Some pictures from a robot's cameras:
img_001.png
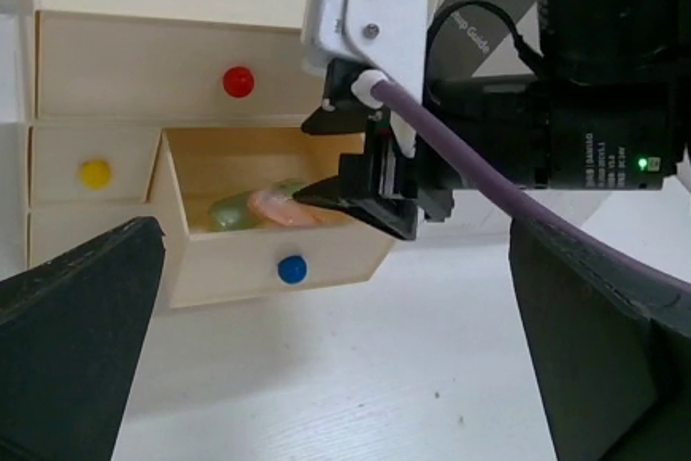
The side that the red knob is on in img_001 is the left.
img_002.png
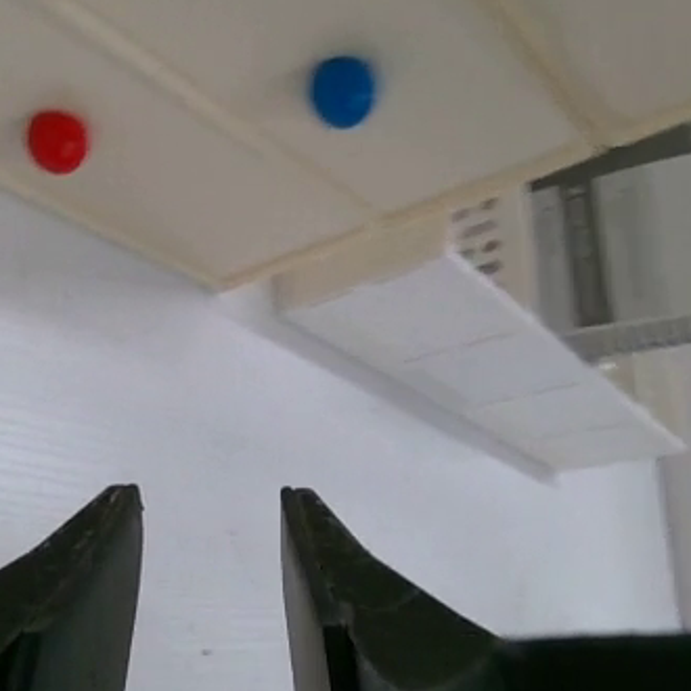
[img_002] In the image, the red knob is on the left.
